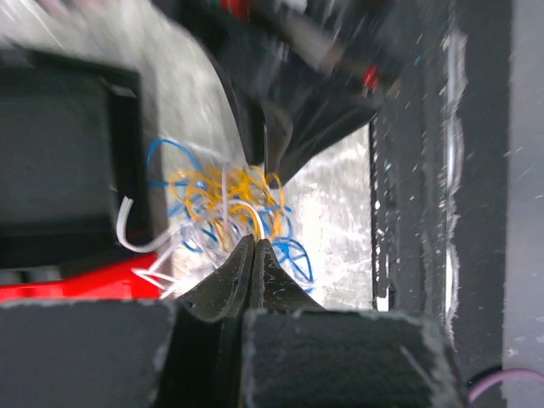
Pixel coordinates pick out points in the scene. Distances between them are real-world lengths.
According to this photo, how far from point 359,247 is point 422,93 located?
0.436ft

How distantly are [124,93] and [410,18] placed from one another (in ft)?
0.70

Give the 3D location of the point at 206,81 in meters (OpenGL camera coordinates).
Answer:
(-0.047, 0.091, -0.242)

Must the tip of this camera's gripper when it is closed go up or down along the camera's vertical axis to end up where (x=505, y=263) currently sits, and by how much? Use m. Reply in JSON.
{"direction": "down", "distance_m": 0.033}

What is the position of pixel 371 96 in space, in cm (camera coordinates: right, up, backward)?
(4.6, 5.0, -15.2)

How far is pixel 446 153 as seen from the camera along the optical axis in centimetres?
26.8

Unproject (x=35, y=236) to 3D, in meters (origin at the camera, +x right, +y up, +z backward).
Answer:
(-0.173, -0.022, -0.241)

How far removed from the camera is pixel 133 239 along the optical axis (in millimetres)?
213

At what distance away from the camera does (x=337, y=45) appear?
0.10 metres

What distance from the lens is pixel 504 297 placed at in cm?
29.3

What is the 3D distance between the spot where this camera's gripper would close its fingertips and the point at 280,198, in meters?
0.12

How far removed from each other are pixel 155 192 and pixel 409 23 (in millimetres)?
231

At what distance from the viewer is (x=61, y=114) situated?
233 mm

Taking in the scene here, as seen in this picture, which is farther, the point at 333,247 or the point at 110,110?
the point at 333,247

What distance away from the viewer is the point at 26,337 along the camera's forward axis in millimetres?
32

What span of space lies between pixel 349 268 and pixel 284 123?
0.577ft

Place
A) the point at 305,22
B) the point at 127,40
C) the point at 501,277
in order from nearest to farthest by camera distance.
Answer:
the point at 305,22 → the point at 127,40 → the point at 501,277

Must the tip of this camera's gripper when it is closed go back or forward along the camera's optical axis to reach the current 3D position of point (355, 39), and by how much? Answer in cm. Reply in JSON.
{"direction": "back", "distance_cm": 3.8}

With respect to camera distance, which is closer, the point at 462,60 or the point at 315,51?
the point at 315,51

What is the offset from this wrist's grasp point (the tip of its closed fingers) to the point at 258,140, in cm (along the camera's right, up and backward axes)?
(-0.1, 5.7, -5.1)

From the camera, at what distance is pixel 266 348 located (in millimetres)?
31

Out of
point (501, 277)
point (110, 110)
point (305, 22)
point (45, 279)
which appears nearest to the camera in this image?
point (305, 22)

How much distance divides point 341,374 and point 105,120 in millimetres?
209

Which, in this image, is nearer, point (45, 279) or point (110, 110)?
point (45, 279)

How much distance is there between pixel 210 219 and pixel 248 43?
0.17m

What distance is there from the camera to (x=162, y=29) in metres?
0.23

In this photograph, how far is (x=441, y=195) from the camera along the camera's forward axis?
0.898 ft
